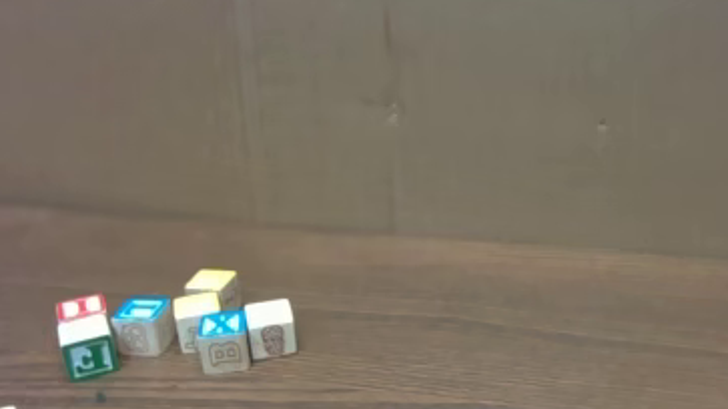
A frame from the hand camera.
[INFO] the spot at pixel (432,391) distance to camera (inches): 16
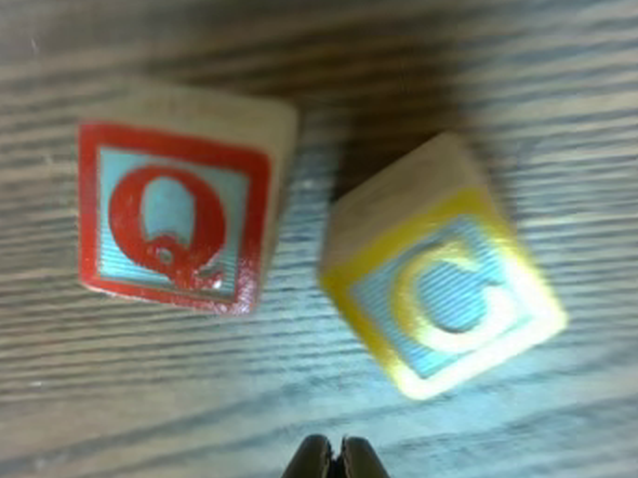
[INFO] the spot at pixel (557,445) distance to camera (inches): 6
